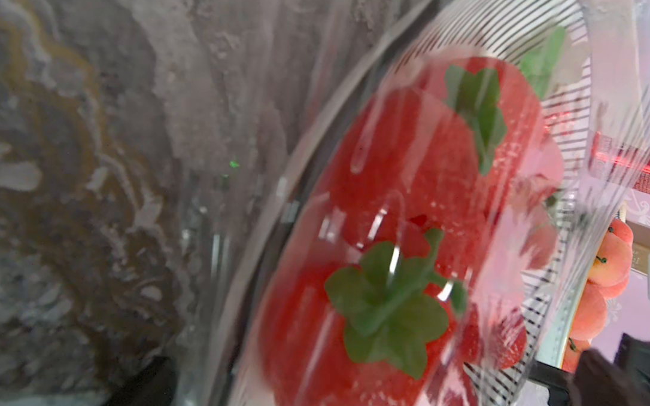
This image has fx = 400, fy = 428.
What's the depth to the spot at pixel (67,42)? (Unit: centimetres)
7.1 cm

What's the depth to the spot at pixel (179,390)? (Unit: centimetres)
11.1 cm

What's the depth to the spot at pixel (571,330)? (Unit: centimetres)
34.8 cm

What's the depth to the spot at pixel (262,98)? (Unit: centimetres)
9.9 cm

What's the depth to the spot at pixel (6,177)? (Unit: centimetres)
7.3 cm

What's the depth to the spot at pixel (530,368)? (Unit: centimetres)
21.6 cm

